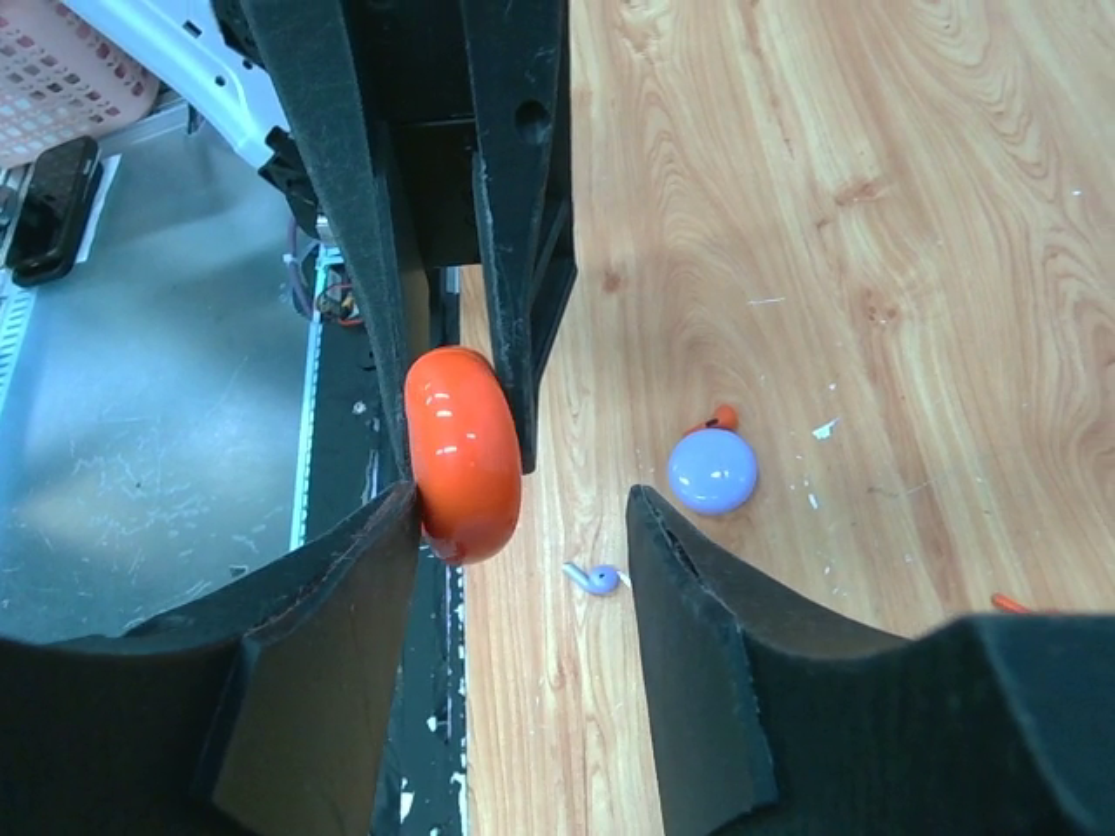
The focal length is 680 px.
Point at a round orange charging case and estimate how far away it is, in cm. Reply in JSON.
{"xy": [466, 462], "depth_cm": 13.6}
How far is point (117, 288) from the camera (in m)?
0.640
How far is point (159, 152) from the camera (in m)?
0.709
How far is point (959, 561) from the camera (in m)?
0.341
